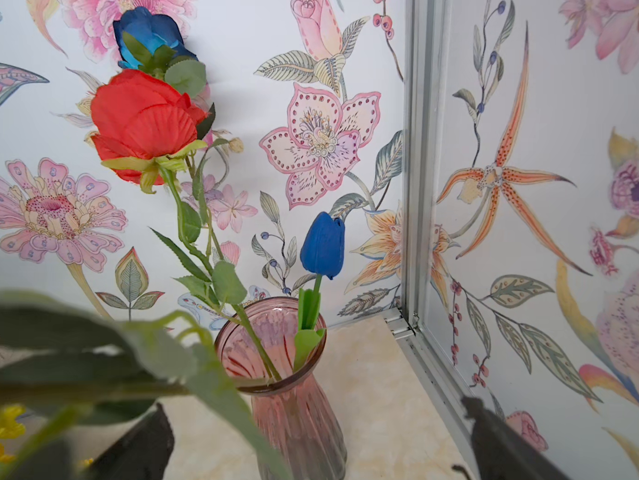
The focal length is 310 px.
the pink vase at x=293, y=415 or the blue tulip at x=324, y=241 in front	blue tulip
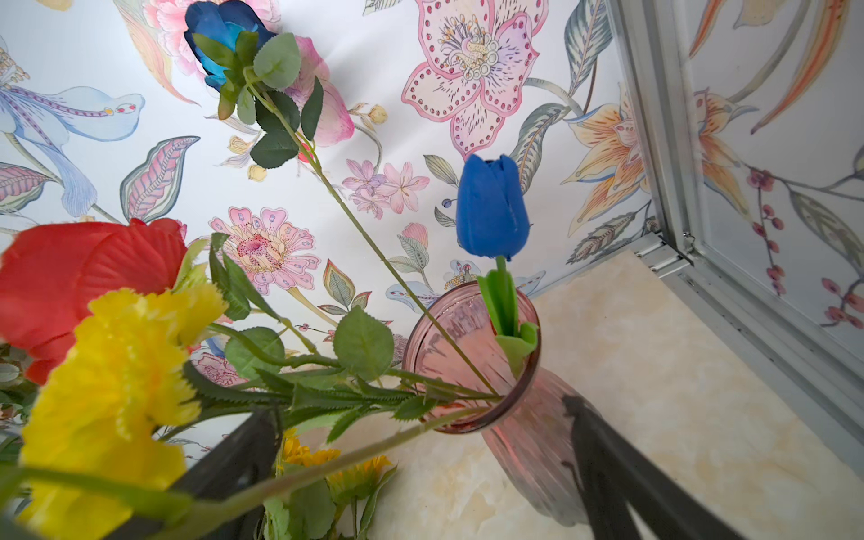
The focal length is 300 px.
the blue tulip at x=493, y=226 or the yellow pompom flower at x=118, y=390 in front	yellow pompom flower
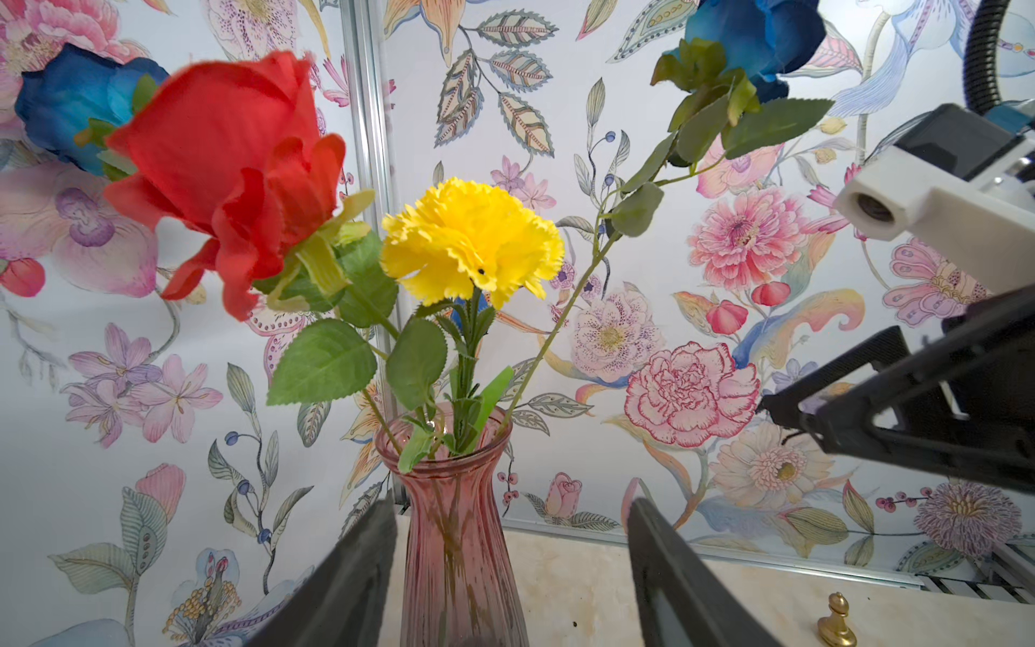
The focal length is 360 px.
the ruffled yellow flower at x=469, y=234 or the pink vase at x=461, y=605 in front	ruffled yellow flower
